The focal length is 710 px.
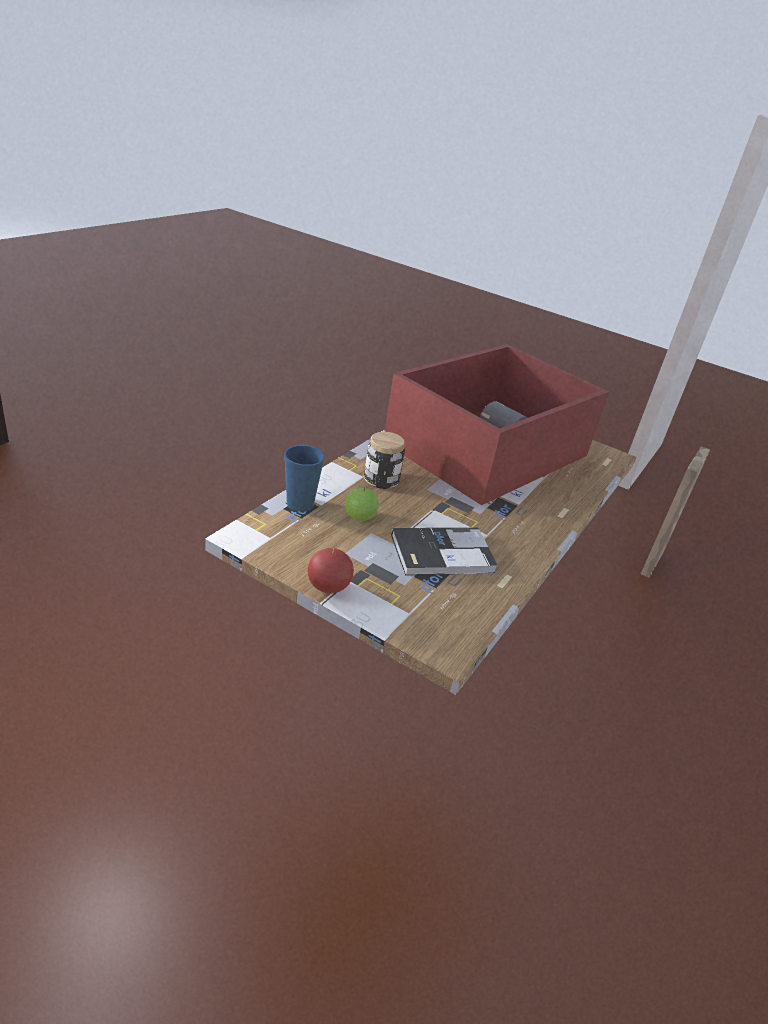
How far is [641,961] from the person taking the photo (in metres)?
1.60

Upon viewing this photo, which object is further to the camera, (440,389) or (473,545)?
(440,389)

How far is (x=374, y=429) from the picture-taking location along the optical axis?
352.7cm

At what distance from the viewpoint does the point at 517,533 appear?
139.7 cm

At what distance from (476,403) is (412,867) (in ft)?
3.76

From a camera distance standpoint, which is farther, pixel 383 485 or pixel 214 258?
pixel 214 258

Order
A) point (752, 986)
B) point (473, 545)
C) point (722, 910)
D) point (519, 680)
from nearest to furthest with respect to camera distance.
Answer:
point (473, 545), point (752, 986), point (722, 910), point (519, 680)

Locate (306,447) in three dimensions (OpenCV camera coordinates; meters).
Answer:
(-0.147, -0.122, 1.344)

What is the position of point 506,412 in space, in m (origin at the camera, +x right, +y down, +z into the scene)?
(0.269, -0.218, 1.559)

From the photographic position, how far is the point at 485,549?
130.8 cm

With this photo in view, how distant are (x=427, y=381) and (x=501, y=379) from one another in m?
0.29

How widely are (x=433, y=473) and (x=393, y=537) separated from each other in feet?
0.87

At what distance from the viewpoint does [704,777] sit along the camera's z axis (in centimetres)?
205.0

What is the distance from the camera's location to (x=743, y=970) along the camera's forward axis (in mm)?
1618

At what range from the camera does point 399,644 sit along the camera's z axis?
3.610ft

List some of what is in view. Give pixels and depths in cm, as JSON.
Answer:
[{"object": "jar", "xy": [384, 460], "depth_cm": 141.8}]

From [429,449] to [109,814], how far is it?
116.6cm

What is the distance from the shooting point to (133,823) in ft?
5.59
